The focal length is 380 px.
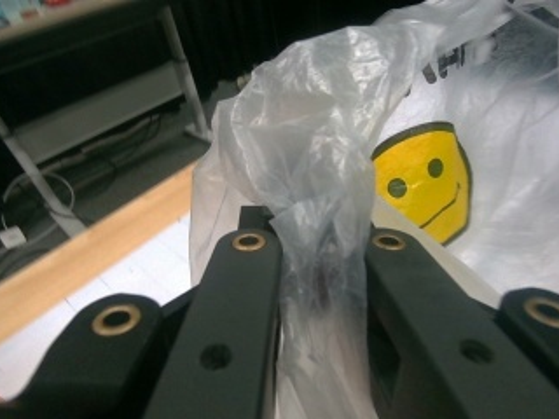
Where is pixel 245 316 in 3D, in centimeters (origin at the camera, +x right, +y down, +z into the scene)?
(-0.5, 1.7, 5.9)

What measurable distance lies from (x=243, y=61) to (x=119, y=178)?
1.079m

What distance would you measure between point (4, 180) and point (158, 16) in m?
0.864

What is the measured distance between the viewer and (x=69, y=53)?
4.577 feet

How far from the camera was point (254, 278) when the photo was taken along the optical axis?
0.225 ft

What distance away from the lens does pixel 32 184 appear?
4.758 ft

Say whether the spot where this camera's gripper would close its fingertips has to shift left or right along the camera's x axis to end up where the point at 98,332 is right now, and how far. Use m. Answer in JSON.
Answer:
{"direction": "left", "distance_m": 0.032}

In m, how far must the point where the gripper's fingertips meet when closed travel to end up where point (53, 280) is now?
0.343

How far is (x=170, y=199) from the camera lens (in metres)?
0.432

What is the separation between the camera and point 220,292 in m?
0.065

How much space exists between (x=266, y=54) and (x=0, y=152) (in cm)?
144.5

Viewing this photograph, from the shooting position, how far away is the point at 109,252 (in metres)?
0.379

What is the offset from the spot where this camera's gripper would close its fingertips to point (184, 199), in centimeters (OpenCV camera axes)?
(-11.2, -0.6, 31.9)

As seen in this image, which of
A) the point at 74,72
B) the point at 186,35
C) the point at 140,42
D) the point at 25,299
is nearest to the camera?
the point at 25,299

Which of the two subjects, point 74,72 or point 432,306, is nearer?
point 432,306

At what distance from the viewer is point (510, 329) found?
0.062m

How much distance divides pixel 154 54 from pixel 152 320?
1.782 meters

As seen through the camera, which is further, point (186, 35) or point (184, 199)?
point (186, 35)

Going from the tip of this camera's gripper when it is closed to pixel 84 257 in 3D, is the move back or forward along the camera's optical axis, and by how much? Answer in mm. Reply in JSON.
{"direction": "forward", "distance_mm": 271}

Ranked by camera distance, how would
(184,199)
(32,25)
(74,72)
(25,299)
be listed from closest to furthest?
1. (25,299)
2. (184,199)
3. (32,25)
4. (74,72)

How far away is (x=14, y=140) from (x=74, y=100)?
0.881 ft

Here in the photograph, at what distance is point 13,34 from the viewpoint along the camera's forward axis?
0.857 metres

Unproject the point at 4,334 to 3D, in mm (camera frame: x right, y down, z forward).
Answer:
(-231, 105, 315)

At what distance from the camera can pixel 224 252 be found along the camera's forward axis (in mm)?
76

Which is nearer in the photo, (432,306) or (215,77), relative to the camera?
(432,306)

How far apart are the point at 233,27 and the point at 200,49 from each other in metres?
0.247

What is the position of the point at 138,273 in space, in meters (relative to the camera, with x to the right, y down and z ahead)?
(-0.122, 0.055, 0.327)
